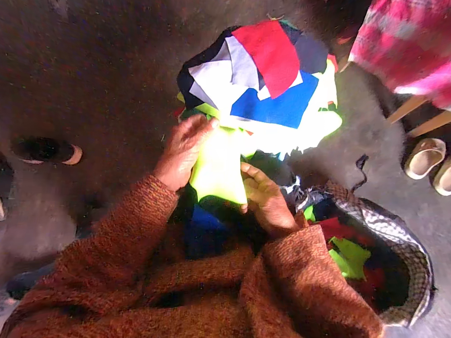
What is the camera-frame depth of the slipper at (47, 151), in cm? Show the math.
Opposite edges: (11, 149), (83, 152)
Real size across the line of sight: about 29.1 cm
Size in the image = sqrt((83 - 11)^2 + (152 - 149)^2) = 72 px
Focal length: about 220 px
Distance = focal length * real size / size in the image = 220 * 29.1 / 72 = 88.9 cm
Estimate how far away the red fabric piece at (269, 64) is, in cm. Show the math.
Opposite edges: (242, 26), (283, 93)
Real size across the line of sight: about 15.3 cm
Size in the image = sqrt((283 - 242)^2 + (93 - 26)^2) = 79 px
Distance = focal length * real size / size in the image = 220 * 15.3 / 79 = 42.6 cm
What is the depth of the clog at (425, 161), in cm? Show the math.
Opposite edges: (407, 175), (442, 140)
Real size across the line of sight: about 20.5 cm
Size in the image = sqrt((442 - 407)^2 + (175 - 140)^2) = 49 px
Distance = focal length * real size / size in the image = 220 * 20.5 / 49 = 92.0 cm
